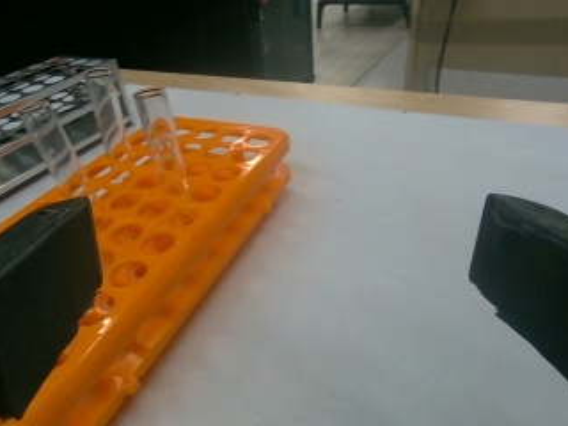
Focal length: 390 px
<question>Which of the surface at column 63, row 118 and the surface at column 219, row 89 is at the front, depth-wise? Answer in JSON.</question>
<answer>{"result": "surface at column 63, row 118"}</answer>
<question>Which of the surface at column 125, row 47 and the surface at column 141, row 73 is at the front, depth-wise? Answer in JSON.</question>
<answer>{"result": "surface at column 141, row 73"}</answer>
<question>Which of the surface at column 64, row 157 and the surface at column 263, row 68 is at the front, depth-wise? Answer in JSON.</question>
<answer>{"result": "surface at column 64, row 157"}</answer>
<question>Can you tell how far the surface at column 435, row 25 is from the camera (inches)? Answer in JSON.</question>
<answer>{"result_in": 54.2}</answer>
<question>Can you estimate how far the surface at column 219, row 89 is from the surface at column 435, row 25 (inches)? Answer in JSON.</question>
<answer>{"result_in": 44.7}</answer>
